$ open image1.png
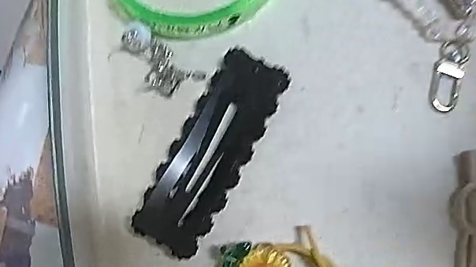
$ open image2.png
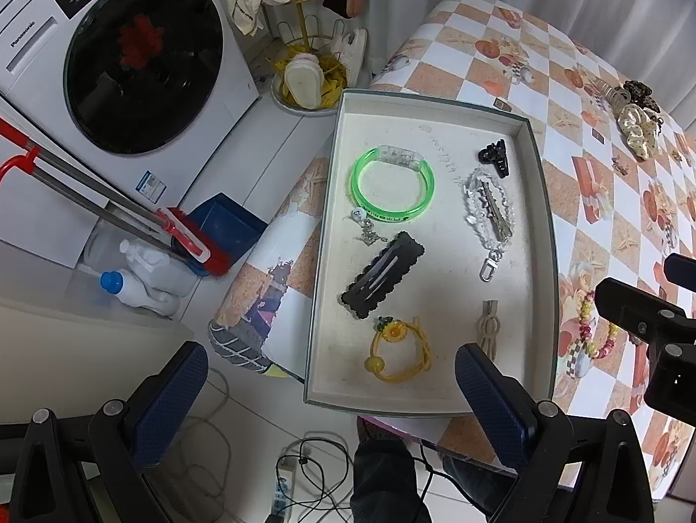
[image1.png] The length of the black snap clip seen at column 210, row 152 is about 8 cm.
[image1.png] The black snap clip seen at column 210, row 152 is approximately 3 cm in width.
